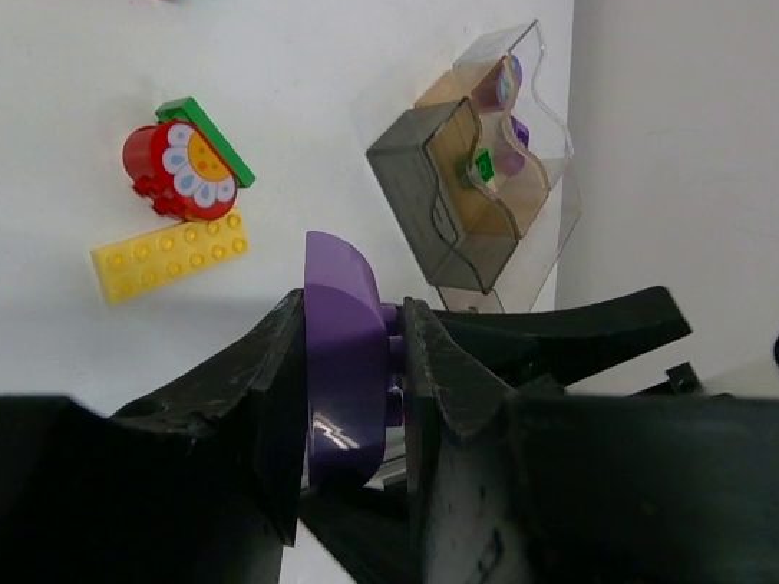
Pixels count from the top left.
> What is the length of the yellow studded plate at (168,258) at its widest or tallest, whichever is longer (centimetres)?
It's 9.6 centimetres long.
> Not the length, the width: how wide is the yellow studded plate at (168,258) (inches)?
It measures about 1.2 inches.
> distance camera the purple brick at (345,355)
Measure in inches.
The depth is 5.1 inches.
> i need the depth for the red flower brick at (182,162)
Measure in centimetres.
About 31.4 centimetres.
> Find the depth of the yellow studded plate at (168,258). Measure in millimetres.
333 millimetres.
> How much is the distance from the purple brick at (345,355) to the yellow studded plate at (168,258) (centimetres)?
I'd say 23.5 centimetres.
